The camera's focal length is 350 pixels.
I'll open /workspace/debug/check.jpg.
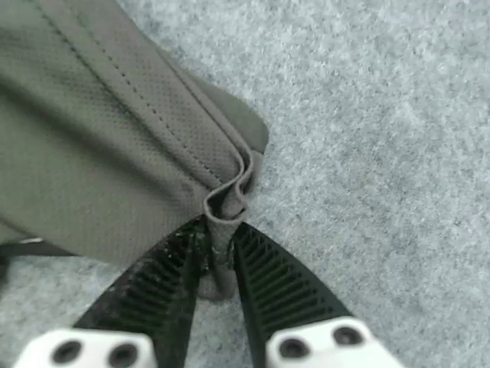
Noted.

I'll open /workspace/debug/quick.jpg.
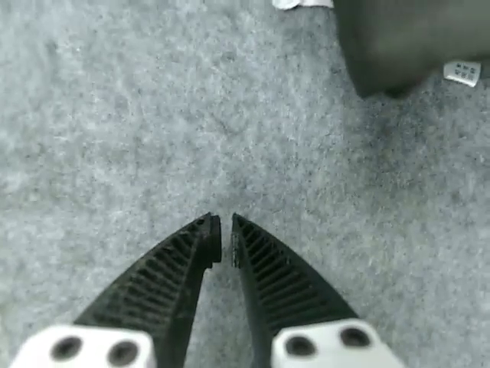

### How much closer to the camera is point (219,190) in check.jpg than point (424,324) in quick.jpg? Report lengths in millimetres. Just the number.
27

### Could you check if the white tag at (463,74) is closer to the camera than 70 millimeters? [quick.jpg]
no

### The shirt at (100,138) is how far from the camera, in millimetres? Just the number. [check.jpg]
112

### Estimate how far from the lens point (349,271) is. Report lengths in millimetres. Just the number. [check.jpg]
149

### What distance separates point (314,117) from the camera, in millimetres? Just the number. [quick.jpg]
143

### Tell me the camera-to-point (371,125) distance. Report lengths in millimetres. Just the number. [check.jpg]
144

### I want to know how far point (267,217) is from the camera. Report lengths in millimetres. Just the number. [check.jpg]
134

